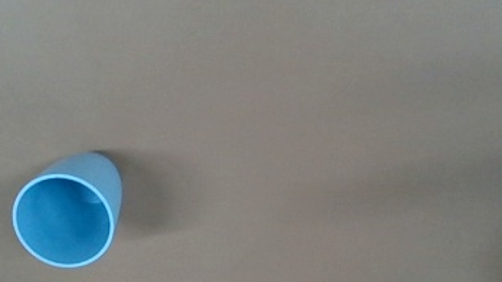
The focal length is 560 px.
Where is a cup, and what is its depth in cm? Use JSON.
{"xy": [65, 210], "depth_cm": 49.6}
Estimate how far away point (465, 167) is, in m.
0.521
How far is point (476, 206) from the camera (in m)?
0.537
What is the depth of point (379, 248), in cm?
55.3
